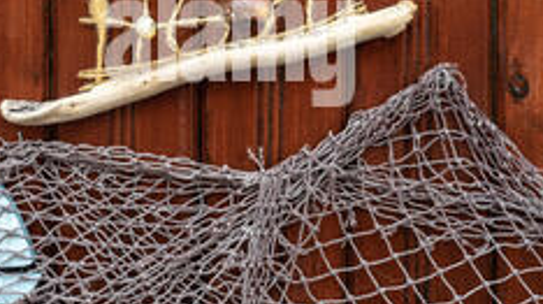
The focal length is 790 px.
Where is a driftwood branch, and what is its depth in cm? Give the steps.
Pixel: (214, 66)
Edges: (5, 117), (414, 15)
Apparent span = sqrt((414 - 5)**2 + (117 - 15)**2) = 422 px
Real span ~ 35.0 cm
Depth = focal length * real span / apparent span = 790 * 35.0 / 422 = 65.5 cm
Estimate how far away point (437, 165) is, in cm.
67.2
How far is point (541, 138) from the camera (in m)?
0.673
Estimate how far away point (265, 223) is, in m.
0.646
